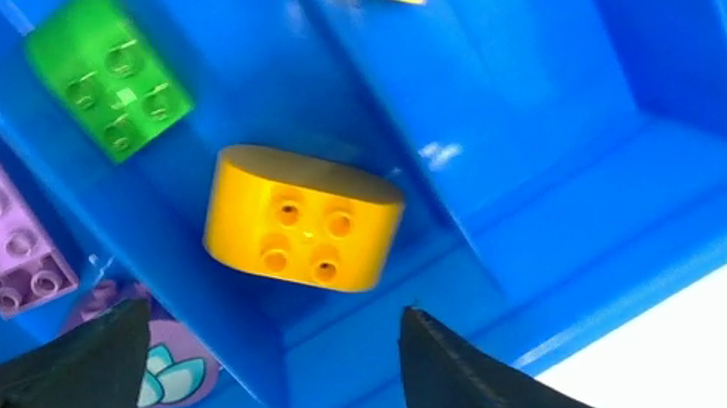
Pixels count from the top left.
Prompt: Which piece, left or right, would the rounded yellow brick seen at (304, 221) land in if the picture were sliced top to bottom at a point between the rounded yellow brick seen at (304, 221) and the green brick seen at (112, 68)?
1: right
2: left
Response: 1

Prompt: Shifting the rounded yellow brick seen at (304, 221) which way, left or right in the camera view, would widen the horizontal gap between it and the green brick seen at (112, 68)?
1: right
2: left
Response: 1

